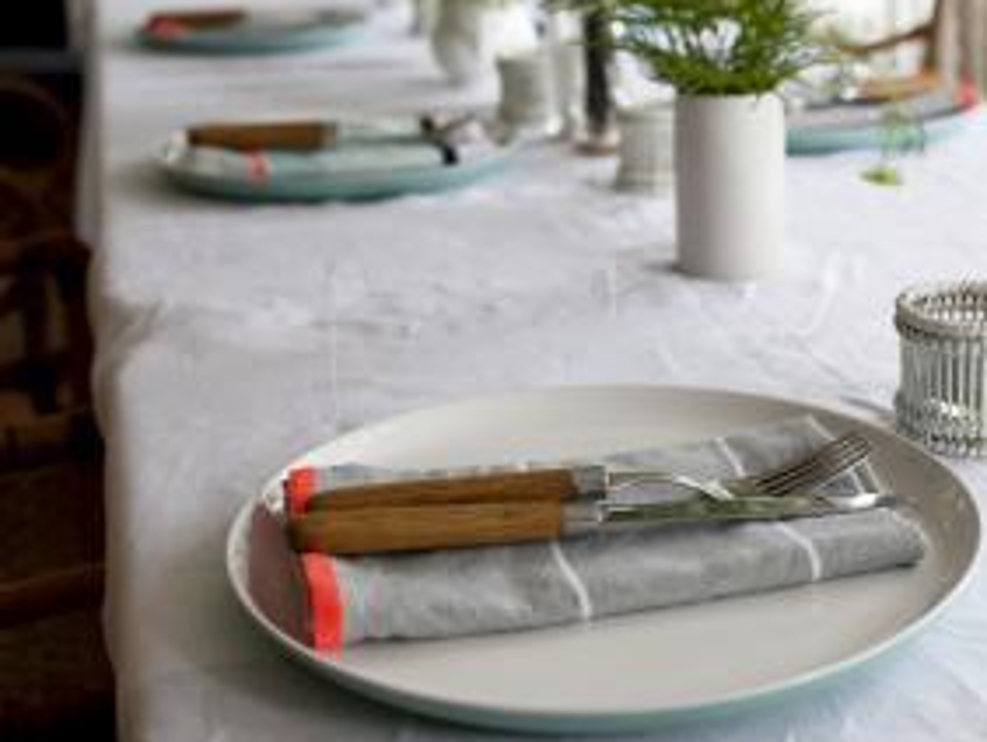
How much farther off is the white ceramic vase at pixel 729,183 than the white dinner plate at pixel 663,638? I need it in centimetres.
Something like 44.2 cm.
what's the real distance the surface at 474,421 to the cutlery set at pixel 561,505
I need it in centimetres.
About 15.3 cm, straight-line.
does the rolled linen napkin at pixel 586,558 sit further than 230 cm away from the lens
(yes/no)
No
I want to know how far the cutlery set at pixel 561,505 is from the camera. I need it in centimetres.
It's roughly 106.3 cm from the lens.
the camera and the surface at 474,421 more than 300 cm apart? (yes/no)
No
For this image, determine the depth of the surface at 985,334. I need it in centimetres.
About 117.5 cm from the camera.
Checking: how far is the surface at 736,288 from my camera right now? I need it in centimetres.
Somewhere near 145.4 cm.
